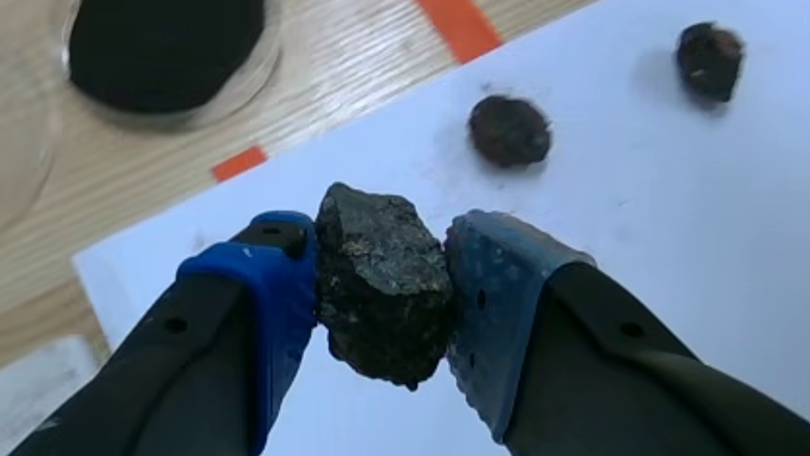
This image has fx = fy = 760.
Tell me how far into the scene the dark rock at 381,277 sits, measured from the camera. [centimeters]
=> 13.6 cm.
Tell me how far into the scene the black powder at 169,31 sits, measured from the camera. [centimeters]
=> 29.7 cm.
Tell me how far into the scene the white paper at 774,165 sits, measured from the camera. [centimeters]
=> 27.0 cm.
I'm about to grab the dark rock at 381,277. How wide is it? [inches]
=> 1.0 in.
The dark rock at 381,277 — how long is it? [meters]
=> 0.035 m.
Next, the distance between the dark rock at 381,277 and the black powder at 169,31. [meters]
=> 0.198 m.
